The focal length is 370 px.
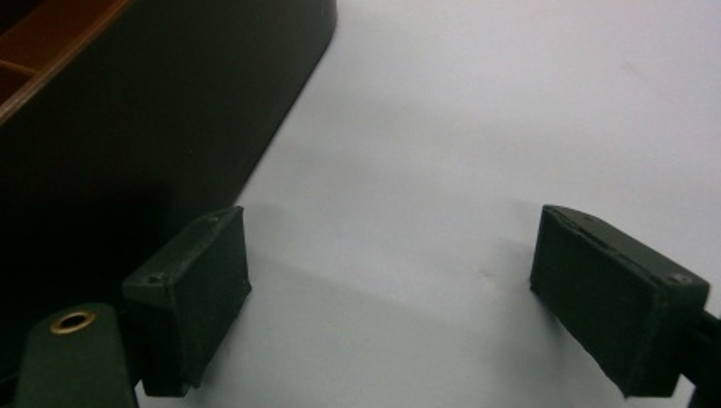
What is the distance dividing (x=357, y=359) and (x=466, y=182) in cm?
8.5

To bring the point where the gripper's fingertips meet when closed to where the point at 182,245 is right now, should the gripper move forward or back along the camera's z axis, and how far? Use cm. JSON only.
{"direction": "back", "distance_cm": 3.5}

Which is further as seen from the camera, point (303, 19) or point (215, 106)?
point (303, 19)

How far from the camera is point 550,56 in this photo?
7.69 inches

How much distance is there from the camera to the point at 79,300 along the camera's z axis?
100mm

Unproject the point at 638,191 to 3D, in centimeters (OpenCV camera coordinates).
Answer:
(11.7, -0.5, 15.4)

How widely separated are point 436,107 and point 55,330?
165mm

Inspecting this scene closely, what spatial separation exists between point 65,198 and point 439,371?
12.1 cm

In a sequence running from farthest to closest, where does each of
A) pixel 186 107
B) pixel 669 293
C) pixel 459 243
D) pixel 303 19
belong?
pixel 303 19 > pixel 459 243 > pixel 186 107 > pixel 669 293

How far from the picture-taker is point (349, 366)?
128 millimetres

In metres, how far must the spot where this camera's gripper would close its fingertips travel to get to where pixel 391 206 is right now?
0.045

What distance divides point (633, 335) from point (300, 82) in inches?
6.64

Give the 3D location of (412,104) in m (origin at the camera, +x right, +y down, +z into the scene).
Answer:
(0.026, -0.049, 0.184)

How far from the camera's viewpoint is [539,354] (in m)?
0.127

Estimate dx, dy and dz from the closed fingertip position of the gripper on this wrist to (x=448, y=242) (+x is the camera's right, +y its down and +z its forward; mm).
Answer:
(26, 9, 36)

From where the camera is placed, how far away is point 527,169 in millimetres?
162

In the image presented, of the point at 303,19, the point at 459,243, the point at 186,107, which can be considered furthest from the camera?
the point at 303,19

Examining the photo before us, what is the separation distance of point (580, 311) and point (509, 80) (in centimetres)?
13.8

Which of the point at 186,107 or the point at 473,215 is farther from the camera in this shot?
the point at 473,215

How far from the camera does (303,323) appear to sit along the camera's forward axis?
0.445 feet

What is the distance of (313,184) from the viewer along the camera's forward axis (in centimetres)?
16.5

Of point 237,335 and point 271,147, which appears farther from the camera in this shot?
point 271,147

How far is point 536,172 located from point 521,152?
12 mm

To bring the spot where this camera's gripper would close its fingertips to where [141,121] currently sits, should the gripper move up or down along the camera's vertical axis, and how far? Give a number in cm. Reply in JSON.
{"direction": "up", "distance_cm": 3.0}

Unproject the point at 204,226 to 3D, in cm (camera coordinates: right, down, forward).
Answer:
(-3.5, 0.5, 8.4)

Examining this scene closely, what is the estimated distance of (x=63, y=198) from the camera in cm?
9.1

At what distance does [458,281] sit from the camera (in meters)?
0.140
